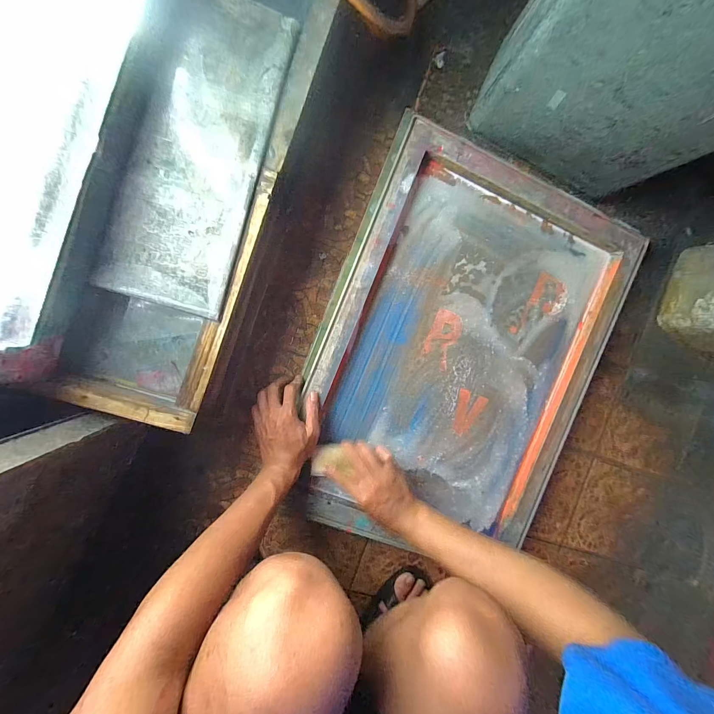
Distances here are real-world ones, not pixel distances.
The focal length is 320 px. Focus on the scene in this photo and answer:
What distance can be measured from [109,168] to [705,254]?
0.957m

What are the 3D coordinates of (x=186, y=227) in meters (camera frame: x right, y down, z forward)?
(-0.211, -0.160, 0.392)

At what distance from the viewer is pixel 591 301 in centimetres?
58.8

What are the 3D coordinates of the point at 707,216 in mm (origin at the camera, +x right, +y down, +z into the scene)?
(656, -263, 593)

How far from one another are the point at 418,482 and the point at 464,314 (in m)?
0.314

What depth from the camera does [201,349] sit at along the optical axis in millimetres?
408

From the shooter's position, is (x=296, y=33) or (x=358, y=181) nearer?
(x=296, y=33)

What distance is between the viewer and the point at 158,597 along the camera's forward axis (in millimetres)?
281

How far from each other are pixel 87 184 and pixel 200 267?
131mm

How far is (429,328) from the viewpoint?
563 millimetres

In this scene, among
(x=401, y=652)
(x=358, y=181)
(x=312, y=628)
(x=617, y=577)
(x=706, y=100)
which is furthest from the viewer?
(x=617, y=577)

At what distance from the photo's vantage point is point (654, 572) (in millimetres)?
683

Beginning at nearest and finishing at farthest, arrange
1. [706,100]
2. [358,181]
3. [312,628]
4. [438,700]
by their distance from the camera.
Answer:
[312,628] < [438,700] < [706,100] < [358,181]

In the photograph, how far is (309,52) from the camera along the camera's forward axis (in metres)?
0.396

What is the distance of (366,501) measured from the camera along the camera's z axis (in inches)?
18.69

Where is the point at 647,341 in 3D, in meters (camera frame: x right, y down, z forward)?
(0.613, -0.032, 0.669)

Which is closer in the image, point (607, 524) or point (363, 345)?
point (363, 345)

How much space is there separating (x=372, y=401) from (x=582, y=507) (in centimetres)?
49.9

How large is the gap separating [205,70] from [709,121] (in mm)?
601

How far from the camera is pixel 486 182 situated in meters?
0.530

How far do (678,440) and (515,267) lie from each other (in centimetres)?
52.8

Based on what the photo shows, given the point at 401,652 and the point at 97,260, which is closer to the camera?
the point at 401,652

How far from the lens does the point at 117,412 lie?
0.400m
